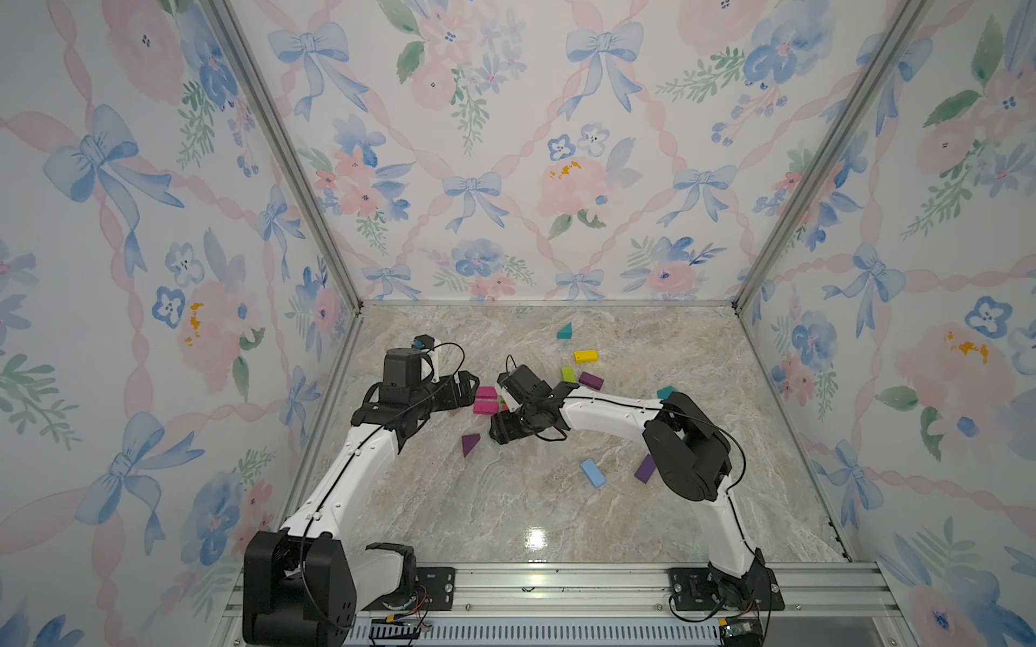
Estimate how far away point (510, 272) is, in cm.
118.4
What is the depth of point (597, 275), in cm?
119.6
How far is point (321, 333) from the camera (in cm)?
108.8
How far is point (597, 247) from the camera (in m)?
1.12
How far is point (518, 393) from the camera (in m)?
0.79
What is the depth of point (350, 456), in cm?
51.7
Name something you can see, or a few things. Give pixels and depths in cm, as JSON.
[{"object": "purple triangular block", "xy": [468, 441], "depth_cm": 94.2}, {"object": "yellow small block", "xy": [581, 357], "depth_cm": 109.8}, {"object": "dark purple small block", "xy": [595, 382], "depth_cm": 105.8}]
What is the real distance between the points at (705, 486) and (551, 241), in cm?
75.5
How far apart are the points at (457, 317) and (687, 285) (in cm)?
70.4
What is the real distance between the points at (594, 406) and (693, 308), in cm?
72.6
